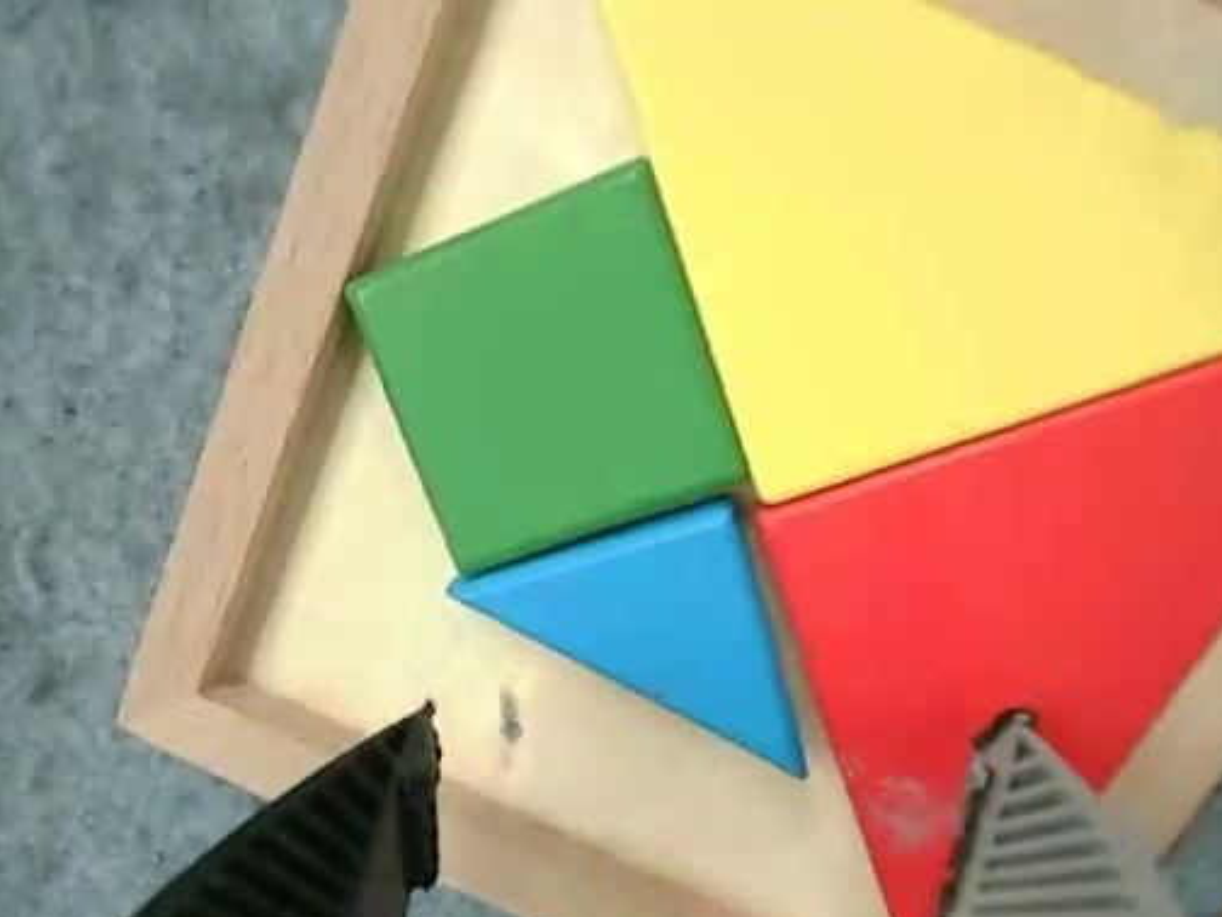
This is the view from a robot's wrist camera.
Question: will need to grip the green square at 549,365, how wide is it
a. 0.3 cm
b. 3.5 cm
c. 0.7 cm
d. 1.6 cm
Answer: b

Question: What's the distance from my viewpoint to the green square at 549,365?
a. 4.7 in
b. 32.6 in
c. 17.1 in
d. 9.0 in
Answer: a

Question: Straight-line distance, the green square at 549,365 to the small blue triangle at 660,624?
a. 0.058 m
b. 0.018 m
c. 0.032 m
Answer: c

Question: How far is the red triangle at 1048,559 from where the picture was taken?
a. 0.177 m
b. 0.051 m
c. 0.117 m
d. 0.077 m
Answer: c

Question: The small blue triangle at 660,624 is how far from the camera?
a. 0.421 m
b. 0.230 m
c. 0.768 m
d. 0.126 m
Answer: d

